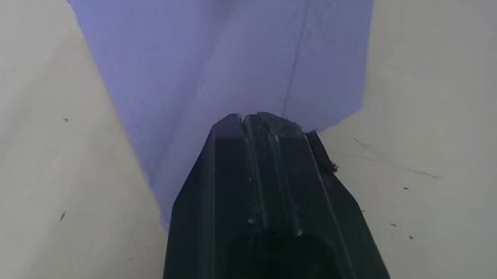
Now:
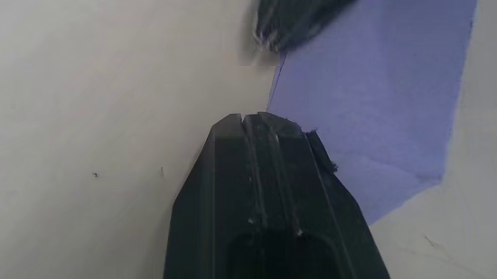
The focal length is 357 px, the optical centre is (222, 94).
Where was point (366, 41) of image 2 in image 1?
out of view
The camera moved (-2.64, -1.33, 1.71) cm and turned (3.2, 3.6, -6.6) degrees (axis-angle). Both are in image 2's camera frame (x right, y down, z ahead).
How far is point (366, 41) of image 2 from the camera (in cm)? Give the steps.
In image 1: out of view, so can't triangulate
Depth ≈ 10.6 cm
